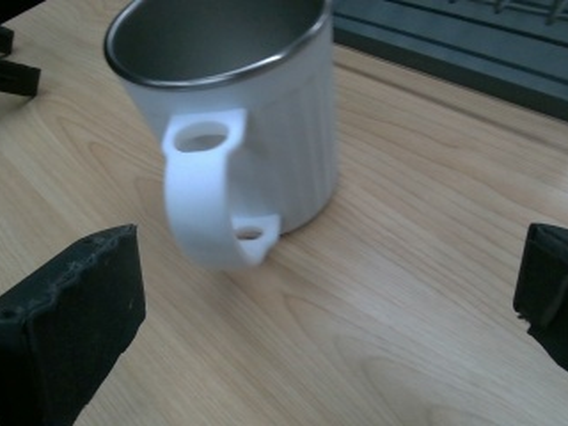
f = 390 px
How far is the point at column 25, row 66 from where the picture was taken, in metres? about 0.30 m
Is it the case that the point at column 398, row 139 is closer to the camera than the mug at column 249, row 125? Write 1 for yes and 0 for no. 0
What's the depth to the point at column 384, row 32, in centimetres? about 26 cm
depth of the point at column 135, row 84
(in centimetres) about 13 cm
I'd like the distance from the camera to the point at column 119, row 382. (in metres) about 0.17 m
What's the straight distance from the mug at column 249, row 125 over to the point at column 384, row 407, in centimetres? about 12 cm
